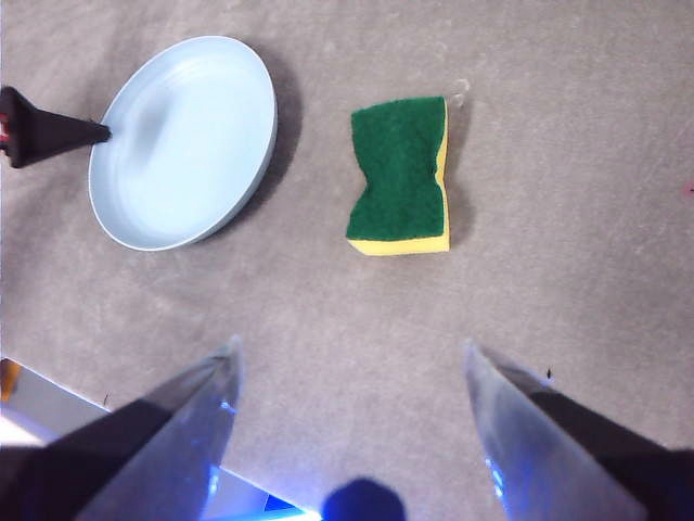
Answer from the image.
**What depth does the camera see pixel (360, 394) at (mm)?**
Pixel (360, 394) sits about 329 mm away.

**Which one is farther, camera-wise: pixel (436, 122) or pixel (225, 33)?**
It's pixel (225, 33).

**Pixel (433, 140) from pixel (637, 78), distance (mm)?**
Looks like 131 mm.

**farther from camera: pixel (433, 140) or pixel (666, 255)?**
That would be pixel (433, 140).

**How far does pixel (225, 33) sit from pixel (360, 394) (mm)?**
That's roughly 363 mm.

**Guess how far pixel (402, 186) is from the lens. Measure in mm.**
Pixel (402, 186) sits about 316 mm away.

**distance camera pixel (637, 78)
Measure in mm.**
308 mm, roughly.

